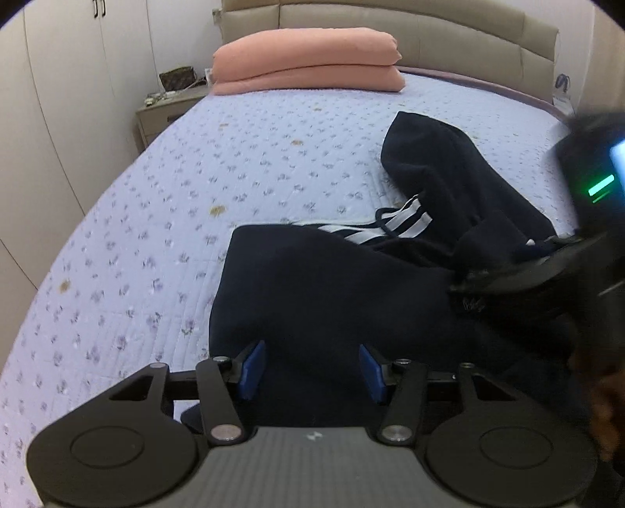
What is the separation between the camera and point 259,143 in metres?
0.476

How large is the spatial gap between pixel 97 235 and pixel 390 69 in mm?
913

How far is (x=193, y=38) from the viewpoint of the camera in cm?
117.7

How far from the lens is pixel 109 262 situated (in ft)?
0.931

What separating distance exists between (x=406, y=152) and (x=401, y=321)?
263mm

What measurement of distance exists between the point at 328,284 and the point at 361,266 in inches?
1.08

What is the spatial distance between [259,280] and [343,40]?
90.1cm

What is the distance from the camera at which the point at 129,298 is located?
25.0 cm

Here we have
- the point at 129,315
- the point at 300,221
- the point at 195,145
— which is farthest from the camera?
the point at 195,145

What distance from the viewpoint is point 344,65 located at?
2.440 feet

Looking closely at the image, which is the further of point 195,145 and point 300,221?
point 195,145

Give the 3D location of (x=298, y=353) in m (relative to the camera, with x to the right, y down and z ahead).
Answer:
(-0.008, 0.046, 0.173)

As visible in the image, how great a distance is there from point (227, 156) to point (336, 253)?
0.337m

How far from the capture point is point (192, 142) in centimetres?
50.2

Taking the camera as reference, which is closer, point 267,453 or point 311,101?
point 267,453

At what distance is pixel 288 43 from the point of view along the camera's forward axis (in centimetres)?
71.2

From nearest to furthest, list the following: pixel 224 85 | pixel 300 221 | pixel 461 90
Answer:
pixel 300 221 < pixel 224 85 < pixel 461 90

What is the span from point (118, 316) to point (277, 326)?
6.78 inches

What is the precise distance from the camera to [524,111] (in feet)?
2.921

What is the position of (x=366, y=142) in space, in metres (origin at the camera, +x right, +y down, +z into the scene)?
(0.098, -0.237, 0.477)

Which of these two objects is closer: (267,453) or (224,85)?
(267,453)

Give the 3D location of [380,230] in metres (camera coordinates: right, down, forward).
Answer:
(0.068, -0.045, 0.282)

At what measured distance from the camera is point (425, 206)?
11.15 inches
